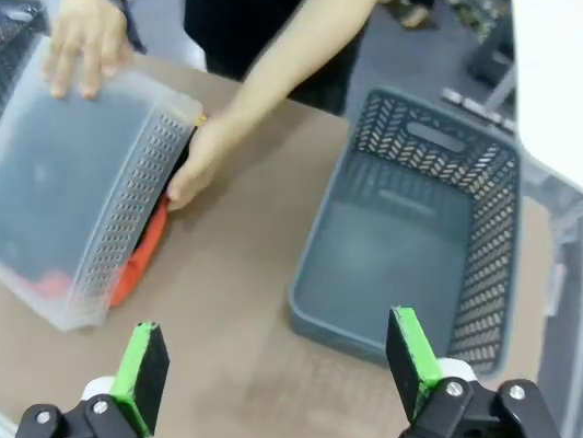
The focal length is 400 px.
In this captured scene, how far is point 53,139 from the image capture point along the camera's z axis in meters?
0.355

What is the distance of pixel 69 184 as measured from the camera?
1.160 feet

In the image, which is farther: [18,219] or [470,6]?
[470,6]

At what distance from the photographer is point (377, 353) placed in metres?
0.381

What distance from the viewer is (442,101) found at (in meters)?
1.899

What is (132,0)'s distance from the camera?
79.34 inches

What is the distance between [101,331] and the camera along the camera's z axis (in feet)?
1.407

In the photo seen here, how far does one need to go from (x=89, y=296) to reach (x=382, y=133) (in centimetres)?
41.7

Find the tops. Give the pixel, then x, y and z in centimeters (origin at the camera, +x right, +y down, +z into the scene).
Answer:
[142,260], at (-17.2, 4.7, 43.9)

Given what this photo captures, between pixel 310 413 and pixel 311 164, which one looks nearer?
pixel 310 413

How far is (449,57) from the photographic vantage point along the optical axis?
2.075 metres

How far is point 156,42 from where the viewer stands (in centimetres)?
185.4

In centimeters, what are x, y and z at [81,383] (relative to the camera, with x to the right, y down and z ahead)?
(-24.9, 19.4, 39.9)

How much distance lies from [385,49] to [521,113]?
60.16 inches

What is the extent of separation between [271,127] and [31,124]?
33.6 centimetres

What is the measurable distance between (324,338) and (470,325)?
0.179 metres

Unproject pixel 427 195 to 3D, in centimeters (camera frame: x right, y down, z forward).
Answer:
(19.4, -3.4, 55.0)

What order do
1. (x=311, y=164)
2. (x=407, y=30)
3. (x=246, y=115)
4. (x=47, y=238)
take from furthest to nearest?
(x=407, y=30) → (x=311, y=164) → (x=246, y=115) → (x=47, y=238)
